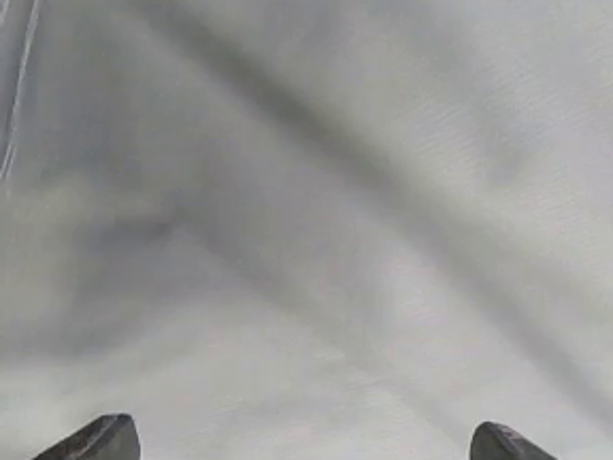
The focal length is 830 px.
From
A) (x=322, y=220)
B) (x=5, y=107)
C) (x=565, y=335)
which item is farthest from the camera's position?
(x=565, y=335)

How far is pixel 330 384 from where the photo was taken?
0.678ft

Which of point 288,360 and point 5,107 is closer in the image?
point 5,107

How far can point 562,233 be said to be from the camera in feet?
0.69

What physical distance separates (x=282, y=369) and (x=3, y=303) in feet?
0.22

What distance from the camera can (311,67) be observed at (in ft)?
0.61

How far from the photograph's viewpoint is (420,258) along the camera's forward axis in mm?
204

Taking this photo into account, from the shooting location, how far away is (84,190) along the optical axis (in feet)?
0.59

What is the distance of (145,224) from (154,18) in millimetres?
43

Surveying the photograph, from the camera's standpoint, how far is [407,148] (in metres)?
0.20

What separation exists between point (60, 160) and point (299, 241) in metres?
0.06

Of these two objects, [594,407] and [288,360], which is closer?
[288,360]

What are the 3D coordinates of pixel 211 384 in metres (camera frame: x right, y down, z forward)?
(-0.023, 0.038, 0.199)

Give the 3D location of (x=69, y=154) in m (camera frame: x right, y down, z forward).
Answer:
(-0.050, -0.016, 0.179)

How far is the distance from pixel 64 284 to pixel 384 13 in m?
0.09

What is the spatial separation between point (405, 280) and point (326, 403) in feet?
0.12

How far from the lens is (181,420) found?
19.9cm

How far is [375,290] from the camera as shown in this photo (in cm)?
20.3

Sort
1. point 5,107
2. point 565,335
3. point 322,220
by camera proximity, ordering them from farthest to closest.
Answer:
point 565,335, point 322,220, point 5,107

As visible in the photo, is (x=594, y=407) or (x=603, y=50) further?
(x=594, y=407)

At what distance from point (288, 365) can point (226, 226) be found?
0.126ft

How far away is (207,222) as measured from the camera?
0.19m

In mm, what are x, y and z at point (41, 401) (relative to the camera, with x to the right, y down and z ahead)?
(-61, 40, 189)
